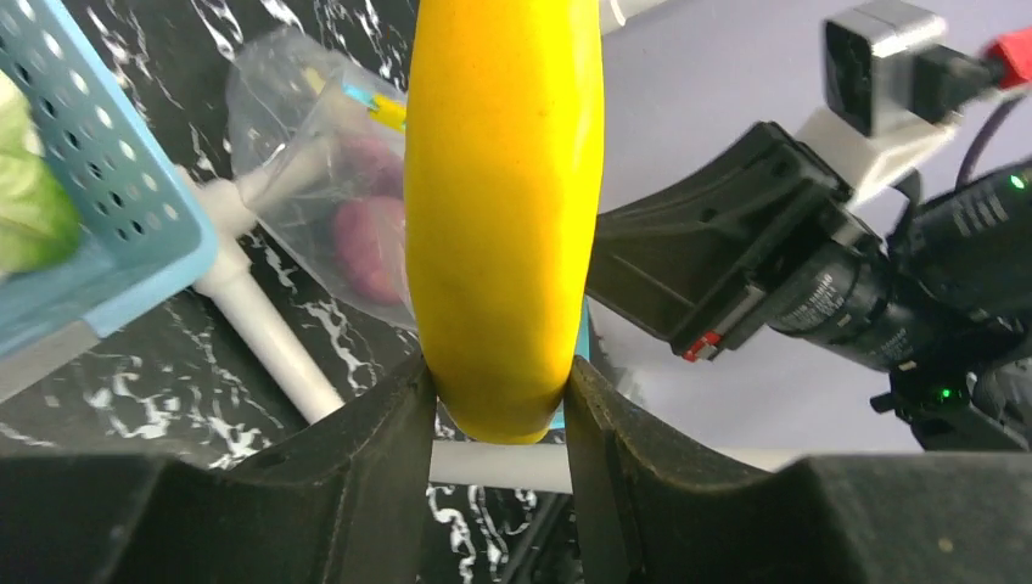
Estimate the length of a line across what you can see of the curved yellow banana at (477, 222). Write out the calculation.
Actual size: about 3.4 cm
Edge pixels: (407, 222), (594, 222)
Size in pixels = 594 - 407 = 187 px
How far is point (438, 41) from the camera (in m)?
0.082
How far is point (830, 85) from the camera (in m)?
0.220
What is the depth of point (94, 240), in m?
0.266
